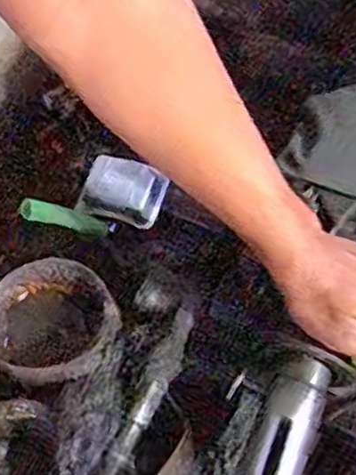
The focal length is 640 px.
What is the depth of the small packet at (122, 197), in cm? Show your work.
Edges: (85, 178), (162, 204)
Real size: about 8.3 cm
Apparent size = sqrt((162 - 85)^2 + (204 - 178)^2) = 81 px
Distance from the camera = focal length * real size / apparent size = 640 * 8.3 / 81 = 65.6 cm
